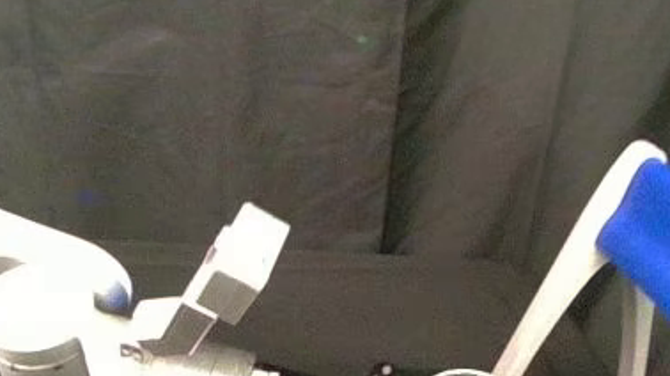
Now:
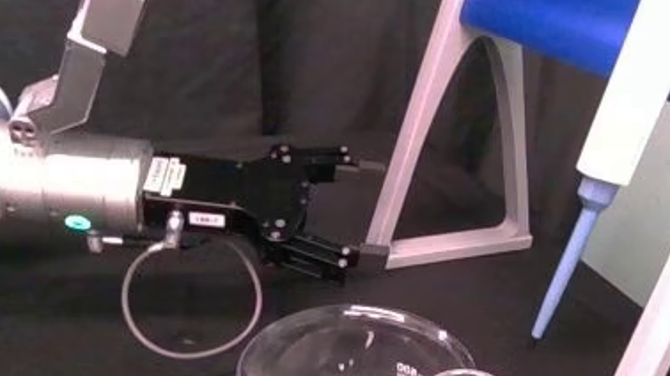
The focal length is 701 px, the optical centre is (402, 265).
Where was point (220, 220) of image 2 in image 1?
out of view
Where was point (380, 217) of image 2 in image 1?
out of view
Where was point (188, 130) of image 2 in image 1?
[309, 240]
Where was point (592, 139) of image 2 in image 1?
out of view
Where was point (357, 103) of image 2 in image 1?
[479, 232]
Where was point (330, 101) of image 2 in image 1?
[452, 227]
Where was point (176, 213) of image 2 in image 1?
out of view
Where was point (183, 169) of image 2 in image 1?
out of view
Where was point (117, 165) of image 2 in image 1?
out of view
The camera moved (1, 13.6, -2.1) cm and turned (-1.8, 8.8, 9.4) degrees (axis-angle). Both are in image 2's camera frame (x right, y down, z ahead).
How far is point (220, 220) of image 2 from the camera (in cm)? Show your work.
Same point in image 1: out of view, so can't triangulate
Depth ≈ 42.2 cm
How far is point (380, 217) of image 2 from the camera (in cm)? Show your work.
Same point in image 1: out of view, so can't triangulate
Depth ≈ 58.1 cm
